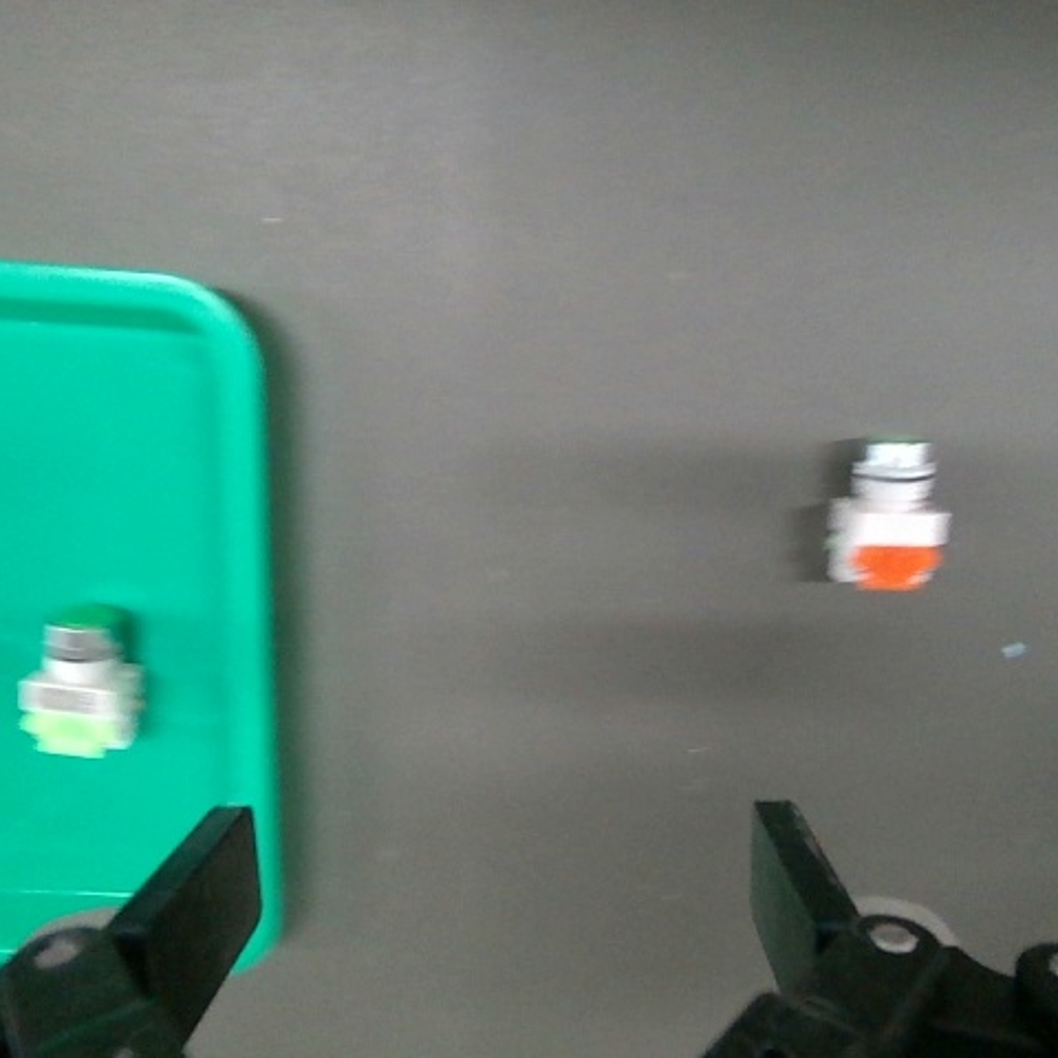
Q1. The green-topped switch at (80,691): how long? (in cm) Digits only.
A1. 6.6

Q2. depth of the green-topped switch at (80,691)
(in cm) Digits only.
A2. 36.9

